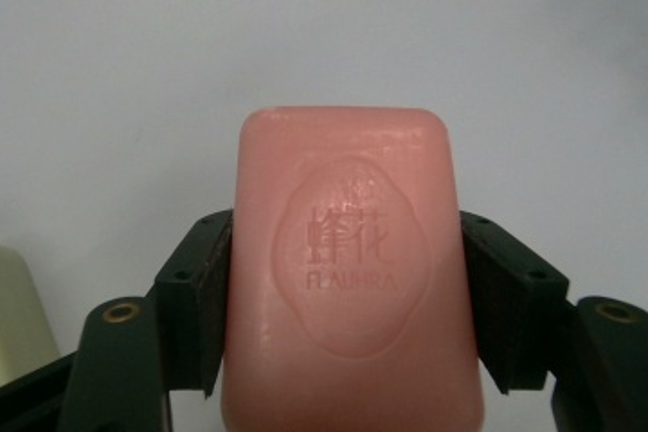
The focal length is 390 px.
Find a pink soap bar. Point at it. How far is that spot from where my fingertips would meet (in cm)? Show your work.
Where the fingertips would meet: at (332, 242), depth: about 11.4 cm
Pink soap bar: at (350, 346), depth: about 7.4 cm
Forward = object depth - fingertip depth = 7.4 - 11.4 = -4.0 cm
Right of the fingertips: about 0.0 cm
Down from the fingertips: about 1.7 cm
Straight-line distance = sqrt(forward^2 + right^2 + down^2) = sqrt((-4.0)^2 + 0.0^2 + 1.7^2) = 4.3 cm
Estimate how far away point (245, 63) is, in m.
0.205
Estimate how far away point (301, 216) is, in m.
0.082
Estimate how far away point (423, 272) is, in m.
0.079
